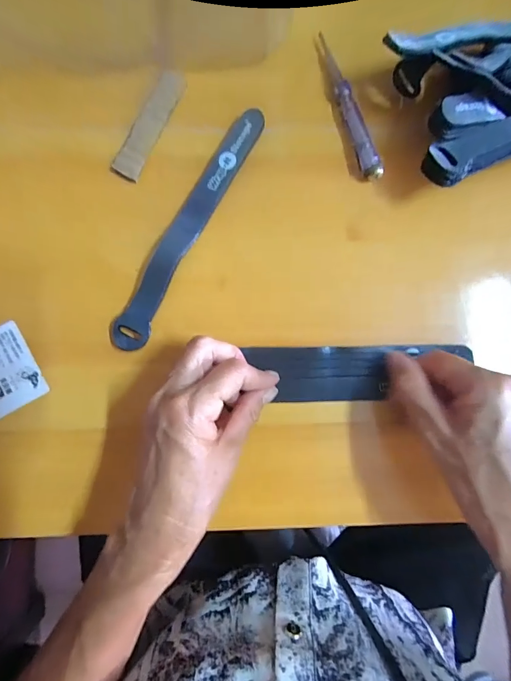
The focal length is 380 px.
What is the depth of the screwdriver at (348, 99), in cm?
29.3
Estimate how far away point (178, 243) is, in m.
0.280
